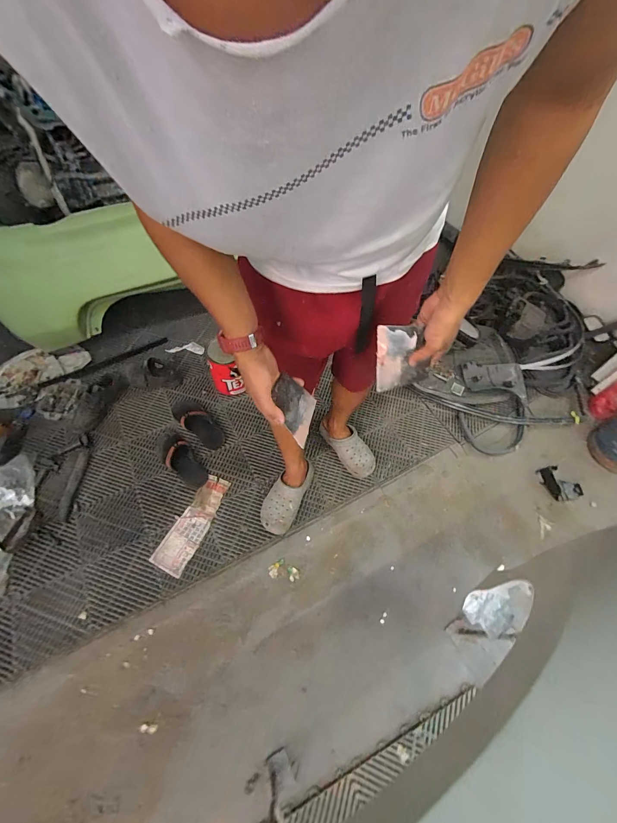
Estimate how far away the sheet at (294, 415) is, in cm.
58.1
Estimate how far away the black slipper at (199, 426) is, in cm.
126.6
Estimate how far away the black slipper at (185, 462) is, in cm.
118.4
